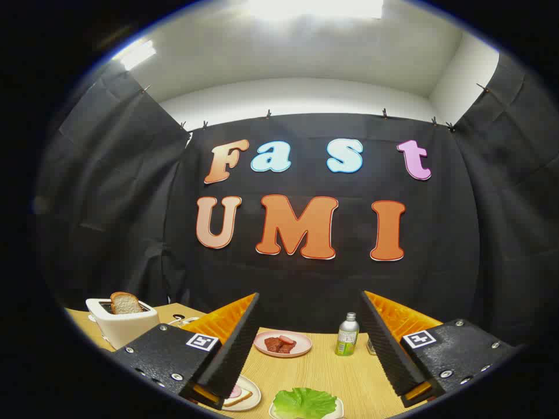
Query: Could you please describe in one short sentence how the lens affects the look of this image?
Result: The image has a wide fisheye look with dark, rounded edges.
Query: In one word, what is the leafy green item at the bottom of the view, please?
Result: Lettuce
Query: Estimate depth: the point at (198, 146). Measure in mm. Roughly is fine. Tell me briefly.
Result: 1332 mm.
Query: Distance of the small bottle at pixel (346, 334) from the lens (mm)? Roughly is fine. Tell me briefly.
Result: 415 mm.
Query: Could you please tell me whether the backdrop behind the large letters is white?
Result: No, it's black.
